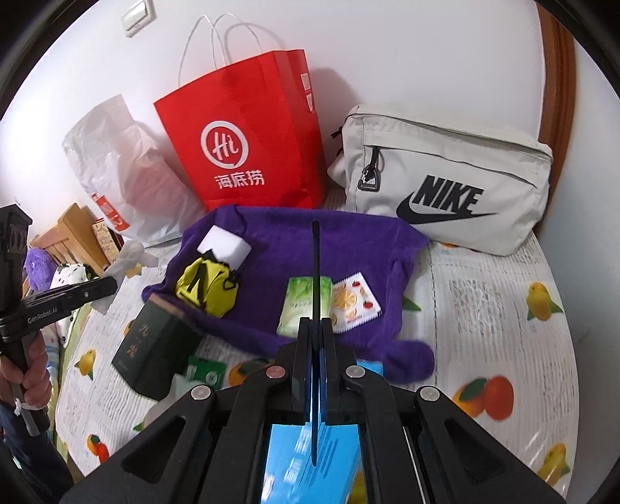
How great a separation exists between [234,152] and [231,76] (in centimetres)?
12.0

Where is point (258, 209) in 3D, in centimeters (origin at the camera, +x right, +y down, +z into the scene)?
(-9.5, -8.9, 38.5)

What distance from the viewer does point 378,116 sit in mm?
270

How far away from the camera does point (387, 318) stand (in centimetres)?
23.5

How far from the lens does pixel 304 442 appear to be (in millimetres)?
144

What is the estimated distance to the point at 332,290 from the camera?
10.74 inches

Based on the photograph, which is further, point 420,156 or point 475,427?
point 420,156

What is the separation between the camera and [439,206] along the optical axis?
0.275 meters

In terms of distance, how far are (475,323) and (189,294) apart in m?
0.385

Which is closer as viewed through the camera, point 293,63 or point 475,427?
point 475,427

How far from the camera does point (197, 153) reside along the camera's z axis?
0.328 metres

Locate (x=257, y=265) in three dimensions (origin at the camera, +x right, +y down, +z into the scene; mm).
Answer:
(-85, 3, 346)

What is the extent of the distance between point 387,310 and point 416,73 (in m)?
0.386

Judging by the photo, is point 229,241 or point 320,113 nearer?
point 229,241

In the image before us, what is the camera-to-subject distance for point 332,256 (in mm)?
334

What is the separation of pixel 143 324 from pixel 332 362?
271mm

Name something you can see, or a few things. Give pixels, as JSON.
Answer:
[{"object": "black strap", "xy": [316, 268]}]

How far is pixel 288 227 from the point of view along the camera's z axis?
0.381m
